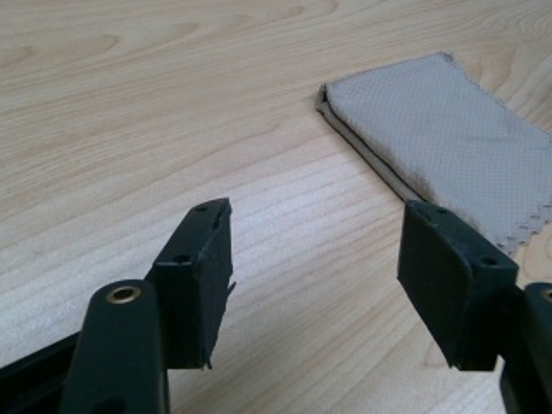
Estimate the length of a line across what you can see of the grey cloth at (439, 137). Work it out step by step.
Actual size ≈ 12.9 cm
Endpoints: (361, 73), (544, 222)
Size in pixels = √((544 - 361)² + (222 - 73)²) = 236 px
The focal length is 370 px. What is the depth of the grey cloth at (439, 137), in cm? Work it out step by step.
Distance = focal length × actual size / size in pixels = 370 × 12.9 / 236 = 20.2 cm
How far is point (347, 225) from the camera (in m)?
0.169
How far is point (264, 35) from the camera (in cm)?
24.0
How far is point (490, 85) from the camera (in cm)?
26.4
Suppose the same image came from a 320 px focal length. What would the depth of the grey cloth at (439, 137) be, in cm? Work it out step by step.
Distance = focal length × actual size / size in pixels = 320 × 12.9 / 236 = 17.5 cm
